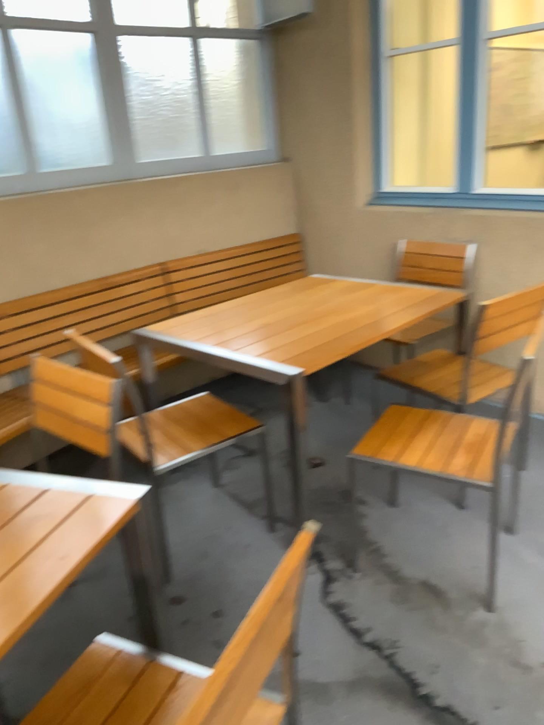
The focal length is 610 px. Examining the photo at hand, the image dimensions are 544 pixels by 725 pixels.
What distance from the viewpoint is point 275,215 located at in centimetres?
406

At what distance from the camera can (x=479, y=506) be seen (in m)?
2.41

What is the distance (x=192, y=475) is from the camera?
9.23 feet

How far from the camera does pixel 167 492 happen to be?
2645 millimetres

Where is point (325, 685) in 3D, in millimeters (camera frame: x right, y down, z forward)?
(151, 910, 1670)

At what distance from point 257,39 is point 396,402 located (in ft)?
8.64

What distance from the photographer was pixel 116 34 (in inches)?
126

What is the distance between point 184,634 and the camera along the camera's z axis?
6.12 ft

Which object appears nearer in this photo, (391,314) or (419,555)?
(419,555)

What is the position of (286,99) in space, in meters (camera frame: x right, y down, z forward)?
(0.10, -1.60, 3.80)

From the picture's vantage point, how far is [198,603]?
6.58ft

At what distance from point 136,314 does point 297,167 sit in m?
1.45

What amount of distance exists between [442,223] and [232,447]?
5.32ft

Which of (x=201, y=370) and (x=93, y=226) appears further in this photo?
(x=201, y=370)

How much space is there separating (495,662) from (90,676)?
1.14m

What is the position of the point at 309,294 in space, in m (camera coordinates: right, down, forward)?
(0.18, -0.28, 2.84)

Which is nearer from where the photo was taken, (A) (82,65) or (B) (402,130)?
(A) (82,65)

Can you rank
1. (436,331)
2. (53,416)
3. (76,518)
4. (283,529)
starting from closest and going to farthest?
(76,518) < (53,416) < (283,529) < (436,331)

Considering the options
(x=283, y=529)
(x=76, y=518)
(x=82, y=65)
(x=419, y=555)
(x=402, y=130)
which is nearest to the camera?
(x=76, y=518)

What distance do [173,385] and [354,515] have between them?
1573 mm

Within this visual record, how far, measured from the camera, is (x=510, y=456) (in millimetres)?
2602

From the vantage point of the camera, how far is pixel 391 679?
168 cm

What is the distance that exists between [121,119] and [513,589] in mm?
2938
